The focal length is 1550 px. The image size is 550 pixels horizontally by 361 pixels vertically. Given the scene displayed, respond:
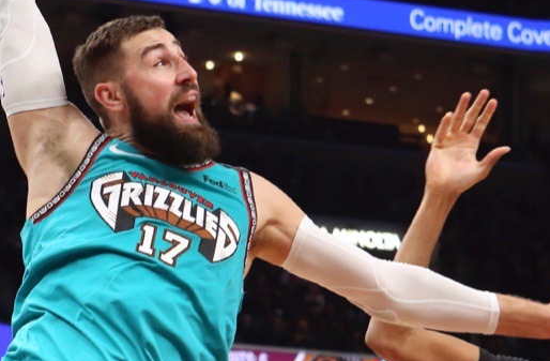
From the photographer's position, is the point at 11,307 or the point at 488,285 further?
the point at 488,285

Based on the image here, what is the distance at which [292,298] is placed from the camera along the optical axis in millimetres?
28124

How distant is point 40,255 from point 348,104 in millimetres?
32830

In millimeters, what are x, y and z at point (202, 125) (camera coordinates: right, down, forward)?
(-184, -139, 3959)

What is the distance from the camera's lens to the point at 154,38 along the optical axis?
3.98 metres

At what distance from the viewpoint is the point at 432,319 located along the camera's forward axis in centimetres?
414

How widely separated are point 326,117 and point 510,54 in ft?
14.7

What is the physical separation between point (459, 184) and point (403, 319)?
62 cm

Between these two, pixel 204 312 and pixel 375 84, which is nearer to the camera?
pixel 204 312

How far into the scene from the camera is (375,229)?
103ft

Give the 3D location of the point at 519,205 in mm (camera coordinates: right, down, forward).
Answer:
(5086, 513, 32282)

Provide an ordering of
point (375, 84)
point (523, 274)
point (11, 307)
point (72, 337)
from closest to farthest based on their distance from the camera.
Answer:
point (72, 337)
point (11, 307)
point (523, 274)
point (375, 84)

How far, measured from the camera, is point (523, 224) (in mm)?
31638

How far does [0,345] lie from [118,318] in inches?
809

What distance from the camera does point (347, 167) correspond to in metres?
32.5

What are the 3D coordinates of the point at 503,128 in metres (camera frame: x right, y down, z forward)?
(5.27, -1.21, 35.80)

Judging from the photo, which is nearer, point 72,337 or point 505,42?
point 72,337

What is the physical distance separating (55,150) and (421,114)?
3325 centimetres

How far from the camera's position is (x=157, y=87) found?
3901 millimetres

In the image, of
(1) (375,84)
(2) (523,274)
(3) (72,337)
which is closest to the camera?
(3) (72,337)

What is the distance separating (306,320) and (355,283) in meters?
23.5

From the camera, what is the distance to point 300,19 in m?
31.3

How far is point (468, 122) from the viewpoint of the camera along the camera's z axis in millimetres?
4764
